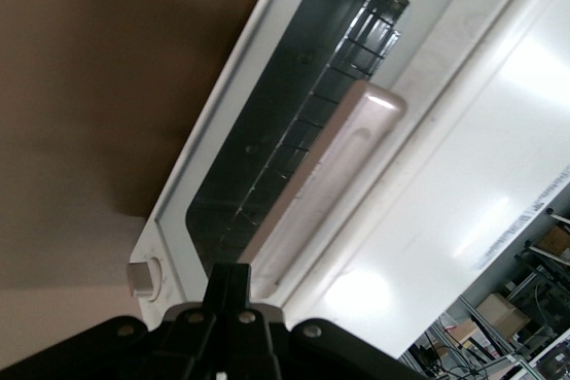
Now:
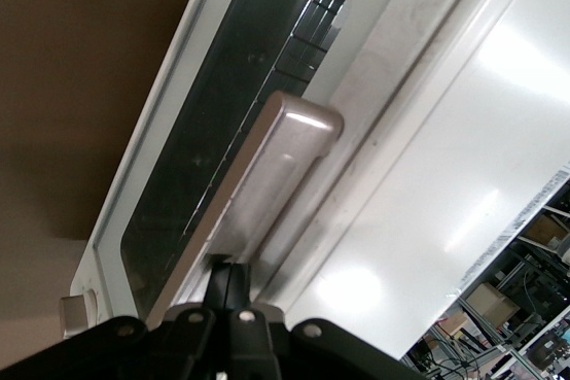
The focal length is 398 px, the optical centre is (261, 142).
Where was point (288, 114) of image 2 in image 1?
[369, 97]
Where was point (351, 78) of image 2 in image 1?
[412, 71]
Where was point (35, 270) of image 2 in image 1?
[98, 242]
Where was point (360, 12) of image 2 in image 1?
[420, 20]
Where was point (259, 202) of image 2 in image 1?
[339, 164]
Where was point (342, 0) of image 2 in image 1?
[399, 10]
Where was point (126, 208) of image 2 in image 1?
[190, 185]
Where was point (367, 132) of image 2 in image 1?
[427, 111]
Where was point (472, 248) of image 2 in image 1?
[497, 224]
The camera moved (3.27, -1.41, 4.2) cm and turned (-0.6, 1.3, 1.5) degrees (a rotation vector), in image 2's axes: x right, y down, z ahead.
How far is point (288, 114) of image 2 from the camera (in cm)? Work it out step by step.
In image 1: (369, 97)
Lens distortion: small
Without the rotation = (369, 97) rotated by (0.6, -1.3, -1.5) degrees = (358, 90)
Disparity in x = 358 - 288 = 70 px
Pixels from centre = 358 - 261 = 97 px
Depth = (focal length × move right - pixels from centre × move ahead) / disparity = (398 × 3.27 - 97 × 4.2) / 70 = (1301.46 - 407.4) / 70 = 894.06 / 70 = 12.8 cm
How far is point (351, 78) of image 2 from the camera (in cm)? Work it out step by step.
In image 1: (412, 71)
Lens distortion: small
Without the rotation = (412, 71) rotated by (0.6, -1.3, -1.5) degrees = (400, 64)
Disparity in x = 400 - 351 = 49 px
Pixels from centre = 400 - 261 = 139 px
Depth = (focal length × move right - pixels from centre × move ahead) / disparity = (398 × 3.27 - 139 × 4.2) / 49 = (1301.46 - 583.8) / 49 = 717.66 / 49 = 14.6 cm
